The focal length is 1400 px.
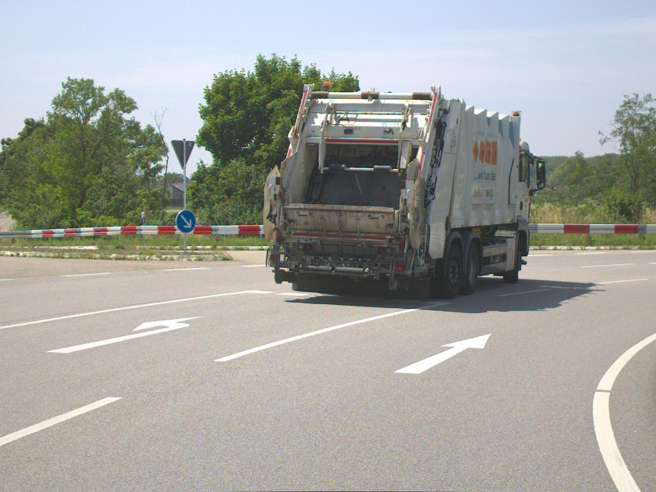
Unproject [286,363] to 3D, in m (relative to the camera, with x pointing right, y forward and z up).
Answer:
(-0.41, 14.08, -1.17)

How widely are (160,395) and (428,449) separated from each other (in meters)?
3.08

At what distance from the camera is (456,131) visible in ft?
76.9

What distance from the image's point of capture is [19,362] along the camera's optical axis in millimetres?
13614

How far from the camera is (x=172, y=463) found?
8583 mm

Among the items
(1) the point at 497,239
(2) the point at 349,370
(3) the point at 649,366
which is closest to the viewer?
(2) the point at 349,370

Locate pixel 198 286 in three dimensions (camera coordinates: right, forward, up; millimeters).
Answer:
(-2322, 25231, -726)

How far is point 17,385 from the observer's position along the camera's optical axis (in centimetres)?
1207

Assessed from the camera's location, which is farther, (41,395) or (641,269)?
(641,269)

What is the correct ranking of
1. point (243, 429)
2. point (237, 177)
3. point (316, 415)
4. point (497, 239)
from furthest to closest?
1. point (237, 177)
2. point (497, 239)
3. point (316, 415)
4. point (243, 429)

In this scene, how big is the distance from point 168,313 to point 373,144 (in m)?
5.36

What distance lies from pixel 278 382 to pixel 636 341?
21.7 feet

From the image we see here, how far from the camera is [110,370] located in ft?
43.1

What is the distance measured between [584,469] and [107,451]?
2.99m

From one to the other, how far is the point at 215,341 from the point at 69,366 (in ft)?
9.67

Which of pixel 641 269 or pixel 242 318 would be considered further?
pixel 641 269

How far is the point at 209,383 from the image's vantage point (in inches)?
488

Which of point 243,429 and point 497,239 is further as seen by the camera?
point 497,239

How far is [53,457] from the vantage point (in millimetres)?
8738

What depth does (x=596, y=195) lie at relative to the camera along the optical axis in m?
64.8

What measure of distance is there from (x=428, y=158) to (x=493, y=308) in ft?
8.65

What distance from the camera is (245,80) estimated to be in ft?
218

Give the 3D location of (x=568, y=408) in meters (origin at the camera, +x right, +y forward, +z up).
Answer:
(1.96, 11.46, -1.32)
